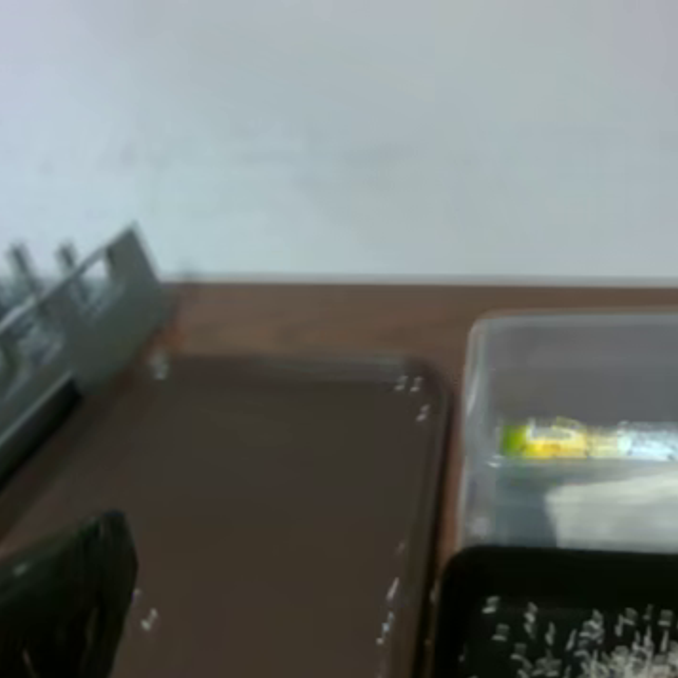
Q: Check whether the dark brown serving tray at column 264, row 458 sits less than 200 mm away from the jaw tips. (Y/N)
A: N
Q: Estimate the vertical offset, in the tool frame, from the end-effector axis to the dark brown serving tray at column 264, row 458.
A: 196 mm down
